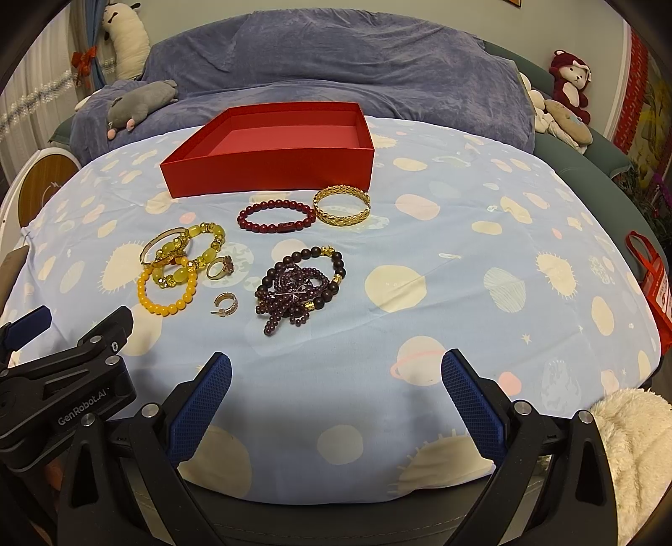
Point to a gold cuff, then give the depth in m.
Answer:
(342, 205), 0.251 m

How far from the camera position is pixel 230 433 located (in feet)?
0.39

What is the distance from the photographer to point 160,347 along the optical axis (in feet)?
0.49

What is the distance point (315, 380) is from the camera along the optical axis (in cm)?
14.3

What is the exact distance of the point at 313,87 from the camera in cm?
83.3

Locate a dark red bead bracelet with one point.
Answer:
(275,216)

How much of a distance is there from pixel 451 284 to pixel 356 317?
0.269 feet

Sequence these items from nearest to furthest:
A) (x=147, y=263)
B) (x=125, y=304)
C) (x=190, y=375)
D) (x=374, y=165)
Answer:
(x=190, y=375) → (x=125, y=304) → (x=147, y=263) → (x=374, y=165)

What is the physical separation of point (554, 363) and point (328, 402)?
0.18 metres

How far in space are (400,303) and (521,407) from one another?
12.0cm

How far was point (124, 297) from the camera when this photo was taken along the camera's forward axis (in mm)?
171

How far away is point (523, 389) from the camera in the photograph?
13.5 centimetres

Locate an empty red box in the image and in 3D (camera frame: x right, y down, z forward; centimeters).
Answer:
(269, 172), at (-7.0, -11.4, 24.7)

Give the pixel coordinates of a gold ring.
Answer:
[219, 267]

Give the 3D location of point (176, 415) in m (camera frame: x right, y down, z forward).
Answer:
(-0.051, 0.042, 0.063)

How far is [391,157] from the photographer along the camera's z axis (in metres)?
0.33

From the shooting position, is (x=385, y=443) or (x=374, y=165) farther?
(x=374, y=165)

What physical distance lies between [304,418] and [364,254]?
0.13 meters

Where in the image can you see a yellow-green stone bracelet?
(189,256)

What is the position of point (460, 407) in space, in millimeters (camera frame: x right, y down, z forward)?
(51, 51, 90)

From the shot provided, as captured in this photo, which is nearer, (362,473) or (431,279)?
(362,473)

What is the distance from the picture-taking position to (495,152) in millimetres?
415

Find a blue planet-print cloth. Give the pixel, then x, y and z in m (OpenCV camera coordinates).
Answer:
(462, 252), at (0.112, -0.027, 0.214)
